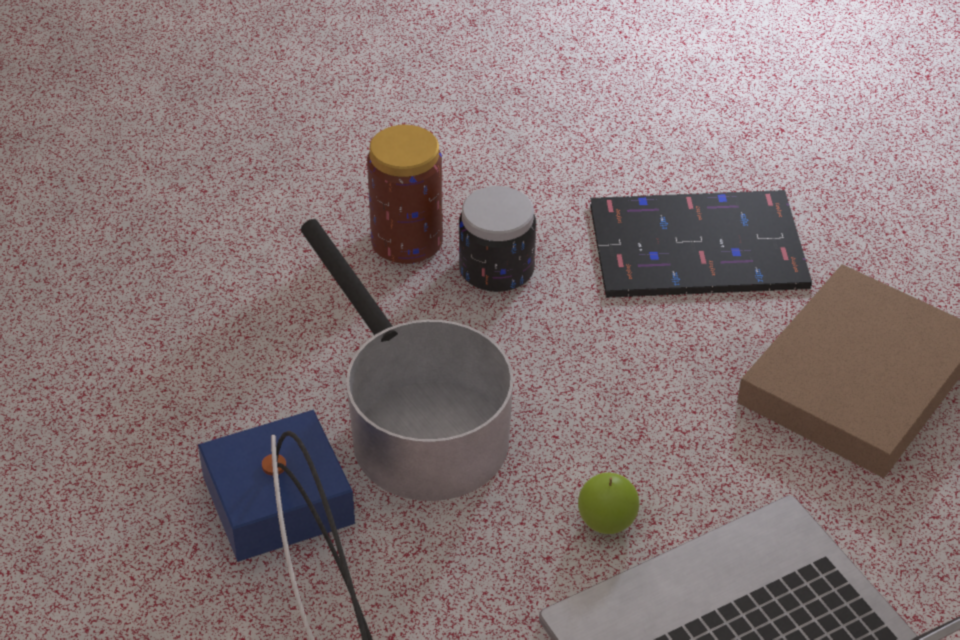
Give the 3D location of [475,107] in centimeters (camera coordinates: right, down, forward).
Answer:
(-0.6, -27.4, 222.3)

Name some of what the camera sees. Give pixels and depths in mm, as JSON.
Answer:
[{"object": "jar", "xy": [497, 239], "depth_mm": 1919}]

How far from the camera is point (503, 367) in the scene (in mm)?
1785

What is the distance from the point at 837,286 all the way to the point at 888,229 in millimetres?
170

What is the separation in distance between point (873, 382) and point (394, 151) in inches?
22.88

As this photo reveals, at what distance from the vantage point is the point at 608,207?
2069mm

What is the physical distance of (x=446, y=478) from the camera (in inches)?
68.38

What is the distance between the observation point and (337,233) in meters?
2.049

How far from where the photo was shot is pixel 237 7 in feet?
7.802

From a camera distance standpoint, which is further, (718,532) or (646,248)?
(646,248)

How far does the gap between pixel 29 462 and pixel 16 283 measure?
0.277m

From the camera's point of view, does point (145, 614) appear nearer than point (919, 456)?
Yes

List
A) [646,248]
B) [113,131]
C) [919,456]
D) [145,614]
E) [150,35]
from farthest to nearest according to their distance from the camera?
[150,35] > [113,131] > [646,248] > [919,456] > [145,614]

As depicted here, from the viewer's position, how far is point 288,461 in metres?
1.725

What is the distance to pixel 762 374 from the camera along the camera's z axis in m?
1.836

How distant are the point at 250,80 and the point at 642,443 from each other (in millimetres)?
786

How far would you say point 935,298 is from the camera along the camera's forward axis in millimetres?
1977

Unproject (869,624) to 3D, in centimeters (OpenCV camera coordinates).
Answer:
(37.1, 29.0, 164.0)
